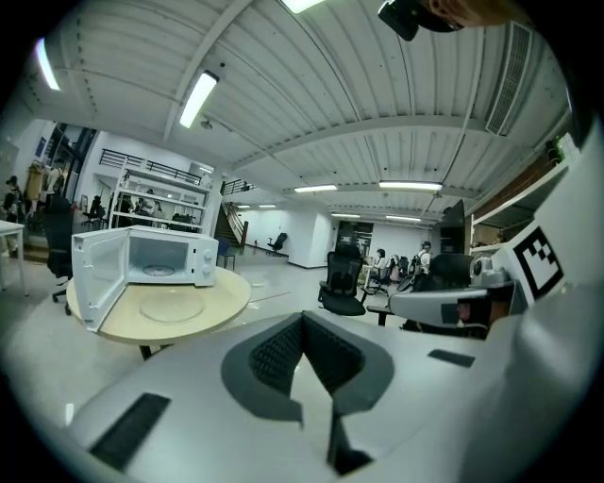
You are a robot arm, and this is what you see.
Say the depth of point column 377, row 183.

Roughly 341.4 centimetres from the viewpoint.

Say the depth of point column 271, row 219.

Roughly 543.1 centimetres from the viewpoint.

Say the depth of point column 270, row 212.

Roughly 545.2 centimetres from the viewpoint.

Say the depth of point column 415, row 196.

Roughly 337.6 centimetres from the viewpoint.

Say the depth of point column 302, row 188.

Roughly 366.5 centimetres from the viewpoint.

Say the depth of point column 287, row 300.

Roughly 242.9 centimetres from the viewpoint.

